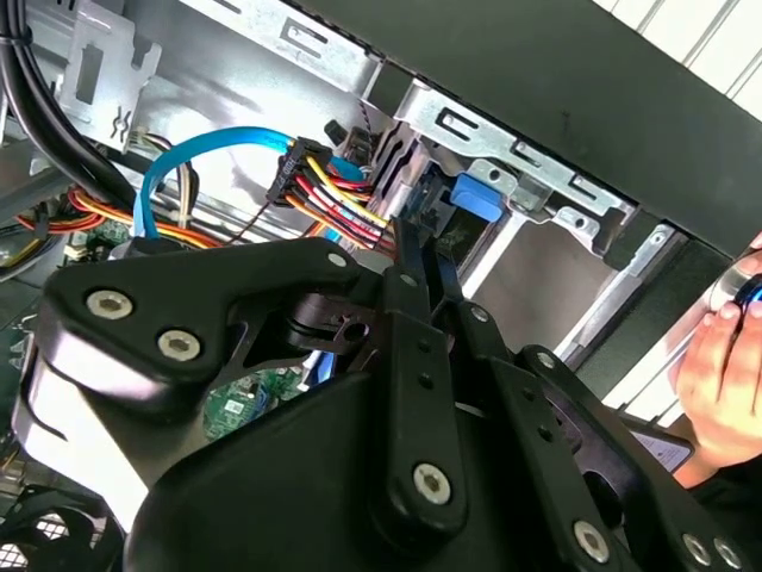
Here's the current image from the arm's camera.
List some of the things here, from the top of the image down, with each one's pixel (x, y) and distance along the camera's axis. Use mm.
silver metal bracket: [285, 31], 120 mm
silver metal bracket: [101, 85], 223 mm
black cable bundle: [27, 94], 159 mm
silver metal bracket: [435, 116], 133 mm
black power connector: [293, 163], 154 mm
silver metal bracket: [485, 172], 151 mm
blue plastic latch: [468, 193], 151 mm
multicolored wire bundle: [80, 200], 215 mm
multicolored wire bundle: [336, 204], 157 mm
multicolored wire bundle: [62, 225], 267 mm
green circuit board: [114, 232], 304 mm
silver metal bracket: [624, 283], 163 mm
green circuit board: [229, 406], 379 mm
black computer fan: [51, 530], 330 mm

